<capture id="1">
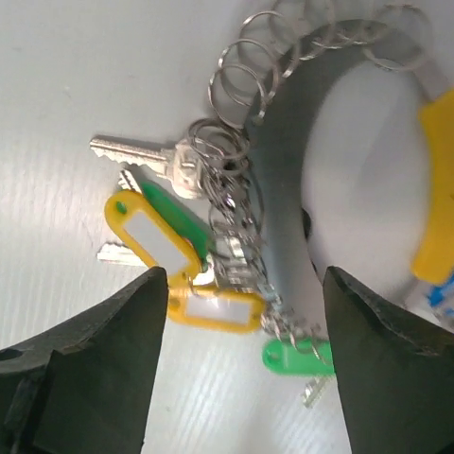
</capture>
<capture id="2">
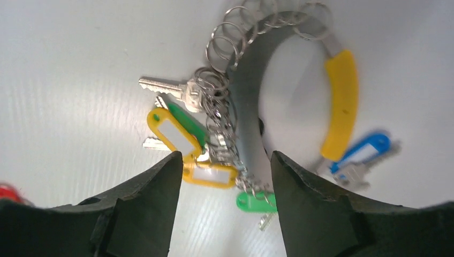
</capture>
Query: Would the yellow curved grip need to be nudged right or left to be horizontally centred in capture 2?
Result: Left
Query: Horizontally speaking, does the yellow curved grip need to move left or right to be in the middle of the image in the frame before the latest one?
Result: Left
